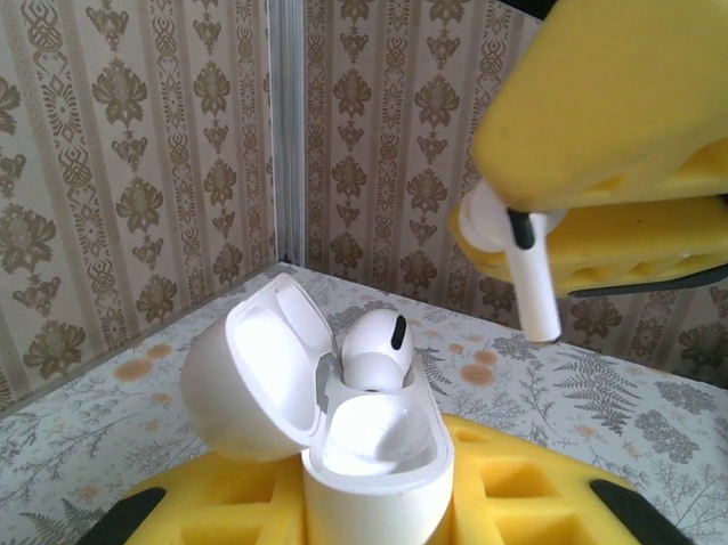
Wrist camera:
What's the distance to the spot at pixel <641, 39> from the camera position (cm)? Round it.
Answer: Along the camera's viewing axis, the spot at pixel <641, 39> is 5 centimetres out.
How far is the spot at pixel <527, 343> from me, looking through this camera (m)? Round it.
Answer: The distance between the lens and the spot at pixel <527, 343> is 0.61 metres.
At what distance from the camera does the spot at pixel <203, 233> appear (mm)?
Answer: Along the camera's viewing axis, the spot at pixel <203, 233> is 678 millimetres out.
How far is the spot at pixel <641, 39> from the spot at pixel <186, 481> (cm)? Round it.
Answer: The distance of the spot at pixel <641, 39> from the spot at pixel <186, 481> is about 8 centimetres.
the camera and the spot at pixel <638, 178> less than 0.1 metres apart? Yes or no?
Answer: yes
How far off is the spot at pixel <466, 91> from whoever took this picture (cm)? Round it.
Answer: In this image, the depth of the spot at pixel <466, 91> is roughly 62 centimetres.
